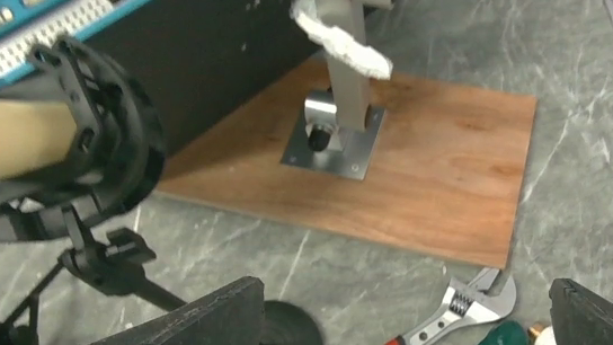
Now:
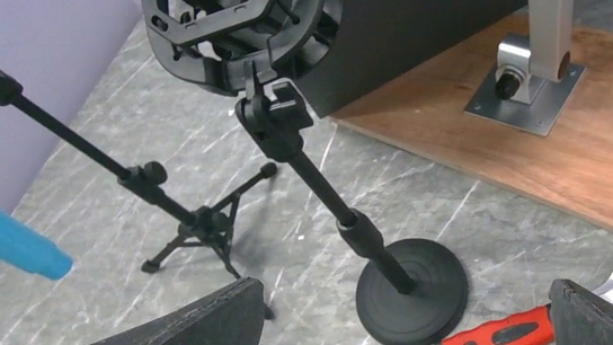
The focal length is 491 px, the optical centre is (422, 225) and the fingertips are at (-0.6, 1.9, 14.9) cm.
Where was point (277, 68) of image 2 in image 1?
[106, 212]
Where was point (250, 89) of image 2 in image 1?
[77, 238]
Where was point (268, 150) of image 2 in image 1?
[109, 292]
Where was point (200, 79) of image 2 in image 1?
[8, 237]
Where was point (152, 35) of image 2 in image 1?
out of view
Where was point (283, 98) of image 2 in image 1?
[120, 242]
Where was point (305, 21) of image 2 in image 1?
[133, 166]
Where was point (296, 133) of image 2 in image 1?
[137, 268]
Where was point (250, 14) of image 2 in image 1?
[71, 172]
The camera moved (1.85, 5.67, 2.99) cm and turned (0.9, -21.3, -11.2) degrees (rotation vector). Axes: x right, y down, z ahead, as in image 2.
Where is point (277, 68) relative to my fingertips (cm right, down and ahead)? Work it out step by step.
Match in image 1: (106, 212)
Lens distortion: small
Without the rotation = (106, 212) rotated by (-0.9, 21.3, 11.2) degrees = (328, 185)
Disparity in y = 185 - 68 = 117 px
Pixels from centre = 185 - 225 = -40 px
Depth = (focal length * move down - pixels from centre * move ahead) / disparity = (491 * 5.67 - (-40) * 2.99) / 117 = (2783.97 - (-119.6)) / 117 = 2903.57 / 117 = 24.8 cm
Right of the camera = (x - centre x) * depth / focal length = (277 - 422) * 24.8 / 491 = -7.3 cm
Down from the camera = (y - centre y) * depth / focal length = (68 - 225) * 24.8 / 491 = -7.9 cm
Offset = (right, down, depth) - fingertips = (-7.3, -7.9, 24.8) - (-0.6, 1.9, 14.9) = (-6.7, -9.8, 9.9) cm
Between the fingers? no
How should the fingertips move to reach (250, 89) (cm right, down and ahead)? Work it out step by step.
Match in image 1: (77, 238)
Lens distortion: small
Without the rotation = (77, 238) rotated by (-0.9, 21.3, 11.2) degrees = (303, 203)
Disparity in y = 203 - 89 = 114 px
Pixels from centre = 203 - 225 = -22 px
Depth = (focal length * move down - pixels from centre * move ahead) / disparity = (491 * 5.67 - (-22) * 2.99) / 114 = (2783.97 - (-65.78)) / 114 = 2849.75 / 114 = 25.0 cm
Right of the camera = (x - centre x) * depth / focal length = (250 - 422) * 25.0 / 491 = -8.8 cm
Down from the camera = (y - centre y) * depth / focal length = (89 - 225) * 25.0 / 491 = -6.9 cm
Offset = (right, down, depth) - fingertips = (-8.8, -6.9, 25.0) - (-0.6, 1.9, 14.9) = (-8.2, -8.8, 10.1) cm
Between the fingers? no
